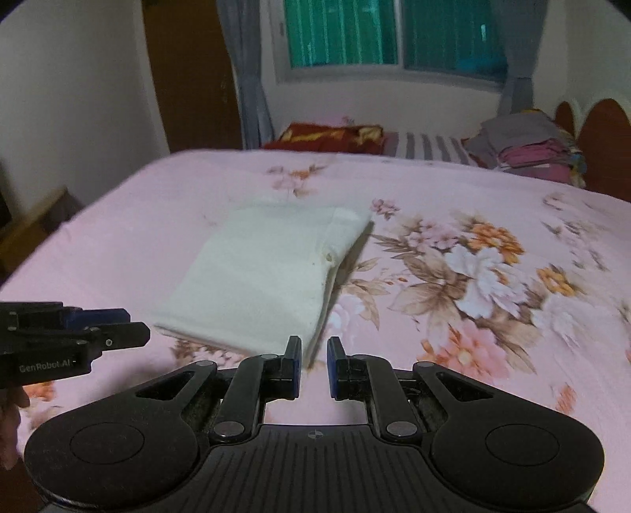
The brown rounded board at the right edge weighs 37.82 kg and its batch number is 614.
(1) If you measured from the camera, how much farther would the spot at pixel (x=249, y=139) be than the spot at pixel (x=152, y=188)? Reply in plain English.
Solution: The difference in camera distance, the spot at pixel (x=249, y=139) minus the spot at pixel (x=152, y=188), is 1333 mm.
(2) The cloth at (x=268, y=276) and the spot at pixel (x=249, y=139): distance? Reply in plain English.
Solution: The estimated distance from the spot at pixel (x=249, y=139) to the cloth at (x=268, y=276) is 1980 mm.
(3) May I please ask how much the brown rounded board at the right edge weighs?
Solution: The brown rounded board weighs 37.82 kg.
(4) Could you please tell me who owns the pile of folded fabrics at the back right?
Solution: I'm sorry, but I can't tell from the photo who owns that pile.
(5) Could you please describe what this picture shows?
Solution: A black gripper is in front of a pink floral-patterned surface with a folded pale cloth on it, in a room with a window, curtains and more folded fabrics at the back.
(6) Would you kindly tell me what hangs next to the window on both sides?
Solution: Greyish-blue curtains hang on both sides of the window.
